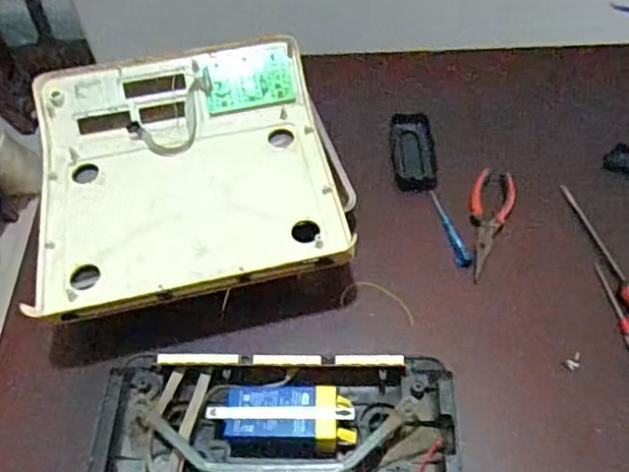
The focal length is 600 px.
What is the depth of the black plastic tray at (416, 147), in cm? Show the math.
Opposite edges: (407, 113), (417, 192)
Actual size across the view ~ 10.4 cm
Size in pixels = sqrt((417 - 407)**2 + (192 - 113)**2) = 80 px
Depth = focal length * actual size / size in pixels = 600 * 10.4 / 80 = 78.0 cm
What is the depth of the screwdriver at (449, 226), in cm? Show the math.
Opposite edges: (434, 191), (464, 268)
Actual size across the view ~ 10.0 cm
Size in pixels = sqrt((464 - 434)**2 + (268 - 191)**2) = 83 px
Depth = focal length * actual size / size in pixels = 600 * 10.0 / 83 = 72.3 cm
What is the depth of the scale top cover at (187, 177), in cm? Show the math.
Opposite edges: (39, 198), (356, 198)
Actual size across the view ~ 37.2 cm
Size in pixels = 356 - 39 = 317 px
Depth = focal length * actual size / size in pixels = 600 * 37.2 / 317 = 70.4 cm
